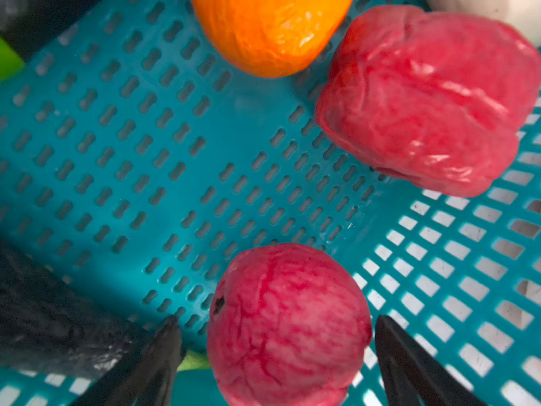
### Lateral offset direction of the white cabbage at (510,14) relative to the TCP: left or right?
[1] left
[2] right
[2] right

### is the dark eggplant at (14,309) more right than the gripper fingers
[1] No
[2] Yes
[1] No

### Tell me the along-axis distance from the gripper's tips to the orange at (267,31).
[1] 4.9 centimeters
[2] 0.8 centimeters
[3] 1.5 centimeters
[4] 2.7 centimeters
[4] 2.7 centimeters

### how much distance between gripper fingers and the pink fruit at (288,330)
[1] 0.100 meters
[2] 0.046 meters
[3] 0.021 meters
[3] 0.021 meters

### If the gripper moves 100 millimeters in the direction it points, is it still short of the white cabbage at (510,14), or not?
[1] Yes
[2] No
[2] No

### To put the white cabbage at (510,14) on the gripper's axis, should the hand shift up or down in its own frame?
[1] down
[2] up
[2] up

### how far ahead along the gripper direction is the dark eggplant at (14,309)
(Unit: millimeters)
6 millimeters

